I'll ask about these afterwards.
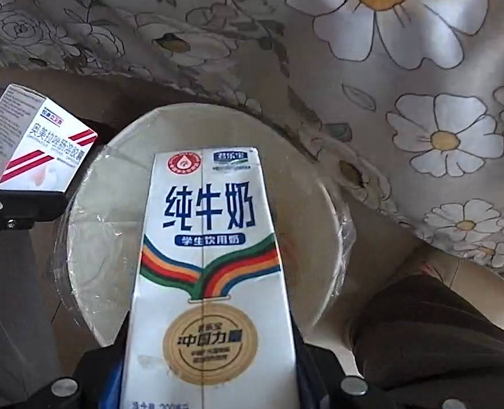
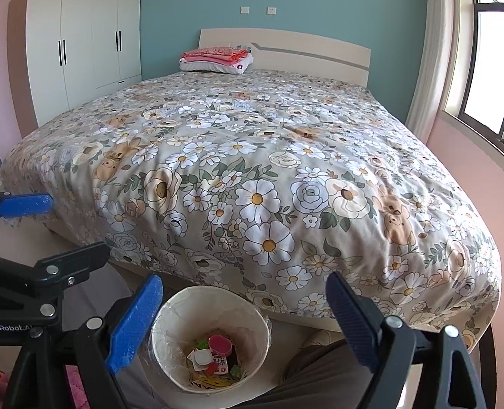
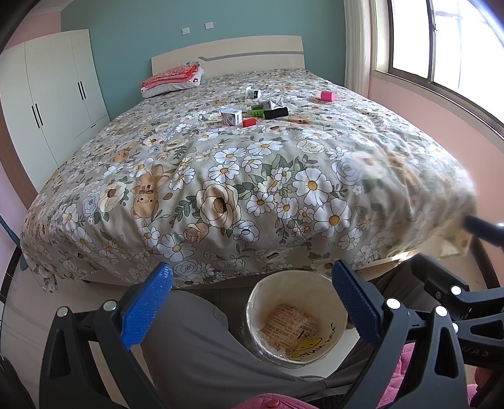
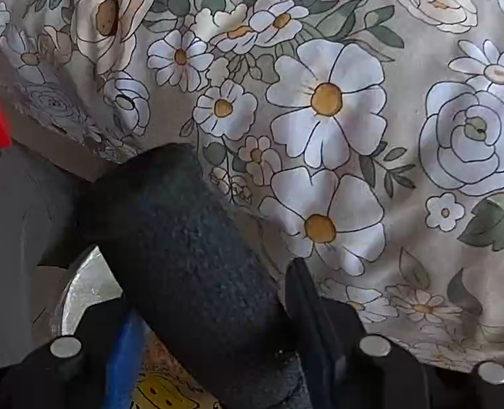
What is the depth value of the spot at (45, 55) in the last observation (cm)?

The depth is 31.8cm.

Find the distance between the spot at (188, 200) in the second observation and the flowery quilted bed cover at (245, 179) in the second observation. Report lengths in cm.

10.7cm or so.

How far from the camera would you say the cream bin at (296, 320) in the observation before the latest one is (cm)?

The cream bin at (296, 320) in the observation before the latest one sits about 62.4cm away.

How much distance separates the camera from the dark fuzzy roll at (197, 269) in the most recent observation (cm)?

Close to 8.3cm.

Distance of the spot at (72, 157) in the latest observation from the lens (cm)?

It's about 74.0cm away.

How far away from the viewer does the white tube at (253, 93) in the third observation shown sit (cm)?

The white tube at (253, 93) in the third observation shown sits about 86.6cm away.

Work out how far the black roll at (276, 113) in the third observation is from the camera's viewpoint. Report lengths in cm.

Depth: 64.2cm.

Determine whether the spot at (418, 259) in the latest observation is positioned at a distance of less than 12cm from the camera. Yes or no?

No.

